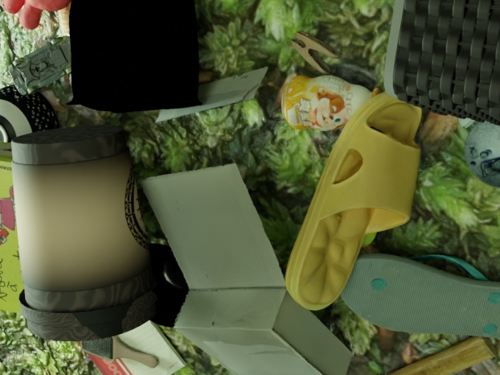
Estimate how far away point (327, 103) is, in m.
0.803
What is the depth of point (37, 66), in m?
0.966
